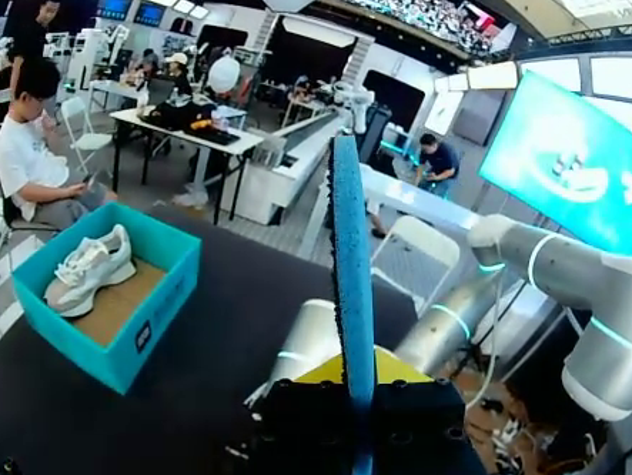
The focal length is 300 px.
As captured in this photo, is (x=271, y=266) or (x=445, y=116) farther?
(x=445, y=116)

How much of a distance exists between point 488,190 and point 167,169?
4246 millimetres

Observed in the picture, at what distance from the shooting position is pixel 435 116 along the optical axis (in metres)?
5.800

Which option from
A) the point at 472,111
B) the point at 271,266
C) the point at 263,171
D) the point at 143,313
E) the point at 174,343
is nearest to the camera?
the point at 143,313

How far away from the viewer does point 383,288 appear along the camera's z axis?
100.5 centimetres

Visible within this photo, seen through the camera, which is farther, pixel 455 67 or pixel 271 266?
pixel 455 67

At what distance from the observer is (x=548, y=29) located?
3.462 meters

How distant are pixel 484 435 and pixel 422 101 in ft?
20.756

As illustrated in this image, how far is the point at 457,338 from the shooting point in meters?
0.484

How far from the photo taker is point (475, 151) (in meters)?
4.743

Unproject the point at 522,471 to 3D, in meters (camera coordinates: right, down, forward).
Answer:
(1.100, 1.374, 1.021)

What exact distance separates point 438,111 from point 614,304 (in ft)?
21.717

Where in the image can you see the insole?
[351,271]

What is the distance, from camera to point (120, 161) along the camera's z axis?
9.030 feet

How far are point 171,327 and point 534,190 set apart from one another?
156.2 cm

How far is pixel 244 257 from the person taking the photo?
90.9cm

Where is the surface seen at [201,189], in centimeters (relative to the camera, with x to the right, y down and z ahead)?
(-92.1, -37.8, 227.8)

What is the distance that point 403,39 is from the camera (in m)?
5.464
